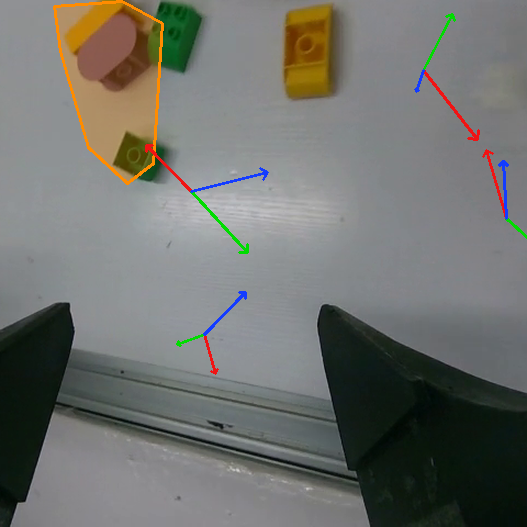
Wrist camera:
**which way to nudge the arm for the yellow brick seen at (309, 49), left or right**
My answer: right.

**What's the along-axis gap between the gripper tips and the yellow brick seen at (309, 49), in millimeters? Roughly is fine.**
Close to 234 millimetres.

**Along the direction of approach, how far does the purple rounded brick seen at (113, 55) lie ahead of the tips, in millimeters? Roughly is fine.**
Still 275 millimetres.

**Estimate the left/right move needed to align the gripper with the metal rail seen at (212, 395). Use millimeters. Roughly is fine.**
Should be 7 millimetres right.

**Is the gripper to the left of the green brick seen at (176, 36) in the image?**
no

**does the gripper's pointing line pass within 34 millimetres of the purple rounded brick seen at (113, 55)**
no

